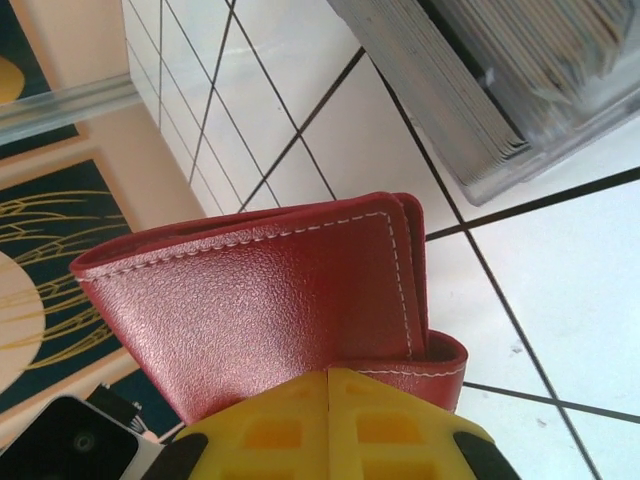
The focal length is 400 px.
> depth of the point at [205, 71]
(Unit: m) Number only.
0.369
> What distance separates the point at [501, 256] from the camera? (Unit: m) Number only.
0.182
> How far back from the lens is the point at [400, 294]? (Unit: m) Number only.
0.096
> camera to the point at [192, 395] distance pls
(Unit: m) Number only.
0.111
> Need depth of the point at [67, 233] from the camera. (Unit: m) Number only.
0.639
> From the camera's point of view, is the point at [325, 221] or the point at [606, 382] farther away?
point at [606, 382]
